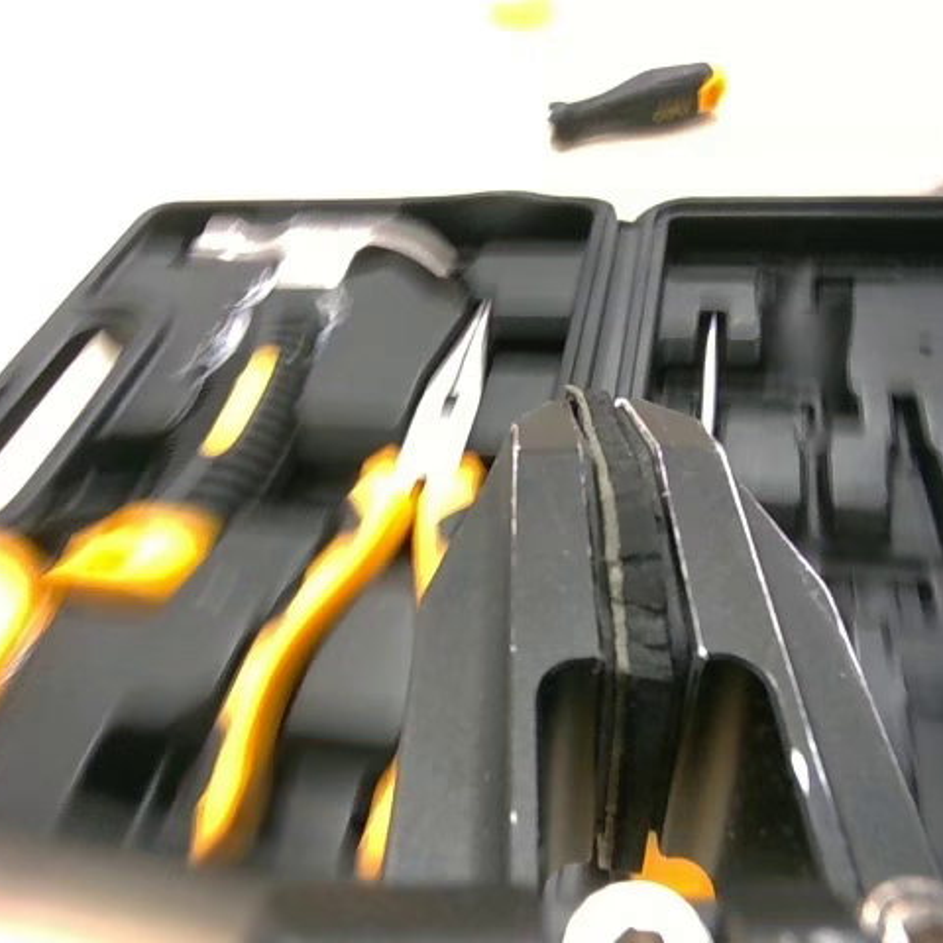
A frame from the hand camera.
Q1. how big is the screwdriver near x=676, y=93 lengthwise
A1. 8.2 centimeters

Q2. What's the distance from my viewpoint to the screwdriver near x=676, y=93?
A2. 34.2 centimeters

